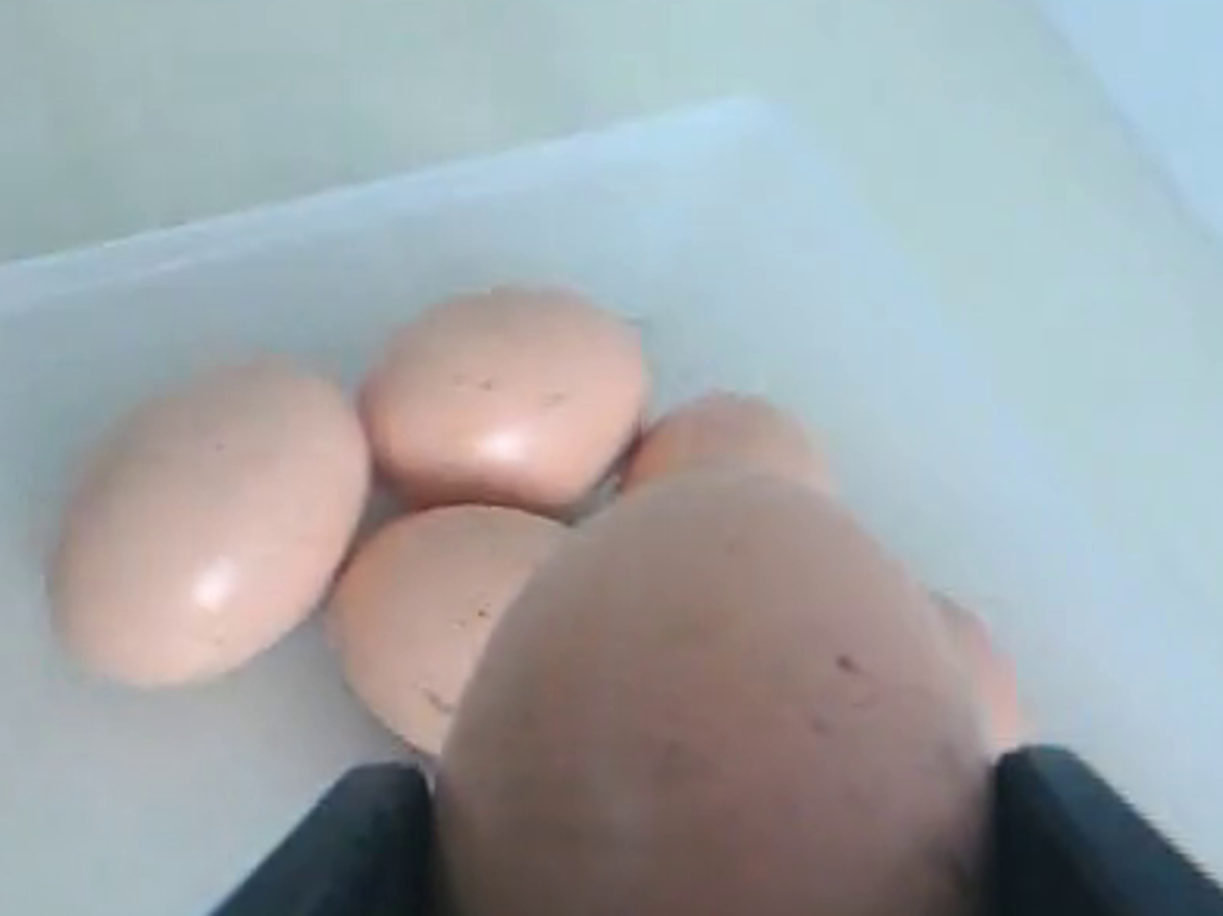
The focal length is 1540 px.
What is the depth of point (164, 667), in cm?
23.3
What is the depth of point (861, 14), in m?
0.432
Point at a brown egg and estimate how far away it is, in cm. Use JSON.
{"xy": [714, 776], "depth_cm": 9.9}
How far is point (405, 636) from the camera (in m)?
0.235
